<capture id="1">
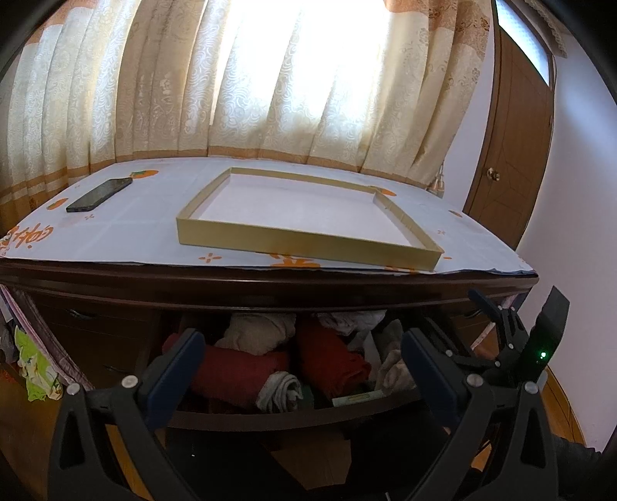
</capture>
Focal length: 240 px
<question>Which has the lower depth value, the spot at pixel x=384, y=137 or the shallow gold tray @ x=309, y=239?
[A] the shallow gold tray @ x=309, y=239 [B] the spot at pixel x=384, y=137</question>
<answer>A</answer>
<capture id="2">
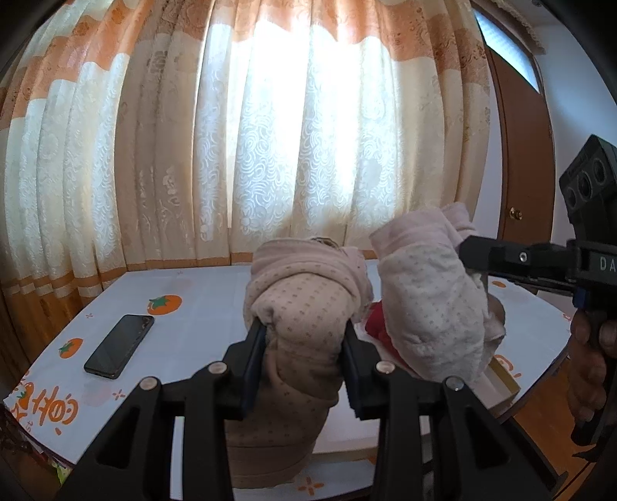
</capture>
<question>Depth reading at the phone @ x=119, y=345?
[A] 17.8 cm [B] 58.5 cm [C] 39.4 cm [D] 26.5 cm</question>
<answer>D</answer>
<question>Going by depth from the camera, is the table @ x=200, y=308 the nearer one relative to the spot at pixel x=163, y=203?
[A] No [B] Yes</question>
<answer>B</answer>
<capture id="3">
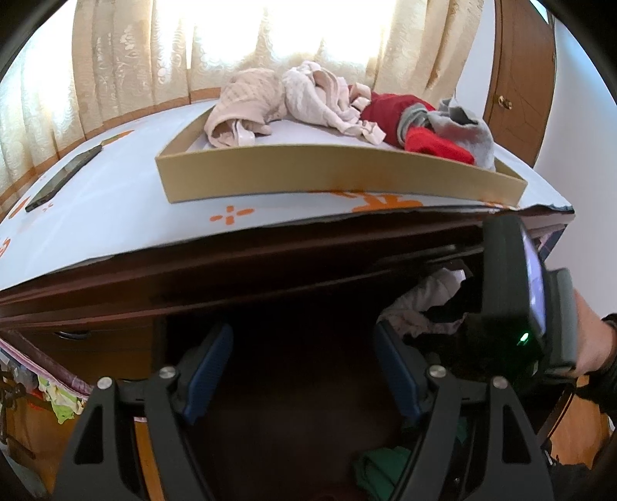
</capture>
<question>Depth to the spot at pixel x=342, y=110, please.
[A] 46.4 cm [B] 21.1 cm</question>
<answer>B</answer>
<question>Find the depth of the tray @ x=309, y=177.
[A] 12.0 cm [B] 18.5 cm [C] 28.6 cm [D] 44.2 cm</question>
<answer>A</answer>
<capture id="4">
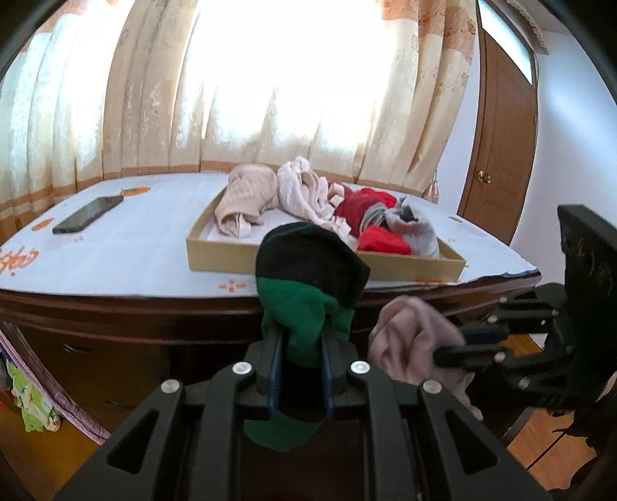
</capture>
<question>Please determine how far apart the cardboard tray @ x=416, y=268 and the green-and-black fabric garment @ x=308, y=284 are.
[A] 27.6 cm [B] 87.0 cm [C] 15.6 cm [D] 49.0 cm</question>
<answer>C</answer>
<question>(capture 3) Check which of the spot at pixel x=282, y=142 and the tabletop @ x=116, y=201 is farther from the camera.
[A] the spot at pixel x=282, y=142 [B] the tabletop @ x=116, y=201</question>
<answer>A</answer>
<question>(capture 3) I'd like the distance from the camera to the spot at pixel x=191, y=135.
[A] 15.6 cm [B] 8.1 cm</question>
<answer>A</answer>
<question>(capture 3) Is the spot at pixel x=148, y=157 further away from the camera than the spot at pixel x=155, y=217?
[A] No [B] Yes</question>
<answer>B</answer>
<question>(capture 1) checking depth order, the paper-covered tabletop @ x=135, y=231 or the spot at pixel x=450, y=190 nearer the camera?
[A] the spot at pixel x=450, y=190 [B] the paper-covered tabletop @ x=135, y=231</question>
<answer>B</answer>
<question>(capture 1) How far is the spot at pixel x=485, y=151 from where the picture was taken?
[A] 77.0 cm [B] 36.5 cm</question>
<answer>A</answer>
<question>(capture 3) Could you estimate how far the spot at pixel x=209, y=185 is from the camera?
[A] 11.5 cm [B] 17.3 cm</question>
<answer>A</answer>
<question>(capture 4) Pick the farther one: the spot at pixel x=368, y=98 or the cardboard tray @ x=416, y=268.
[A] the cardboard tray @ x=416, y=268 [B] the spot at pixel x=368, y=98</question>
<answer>B</answer>
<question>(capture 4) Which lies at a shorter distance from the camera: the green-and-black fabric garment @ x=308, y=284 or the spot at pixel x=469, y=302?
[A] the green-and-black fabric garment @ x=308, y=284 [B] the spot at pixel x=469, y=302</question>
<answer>A</answer>
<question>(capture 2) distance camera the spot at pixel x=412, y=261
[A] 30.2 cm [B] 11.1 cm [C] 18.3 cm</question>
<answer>B</answer>
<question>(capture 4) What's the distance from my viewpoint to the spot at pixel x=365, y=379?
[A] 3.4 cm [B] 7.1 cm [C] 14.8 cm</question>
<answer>B</answer>
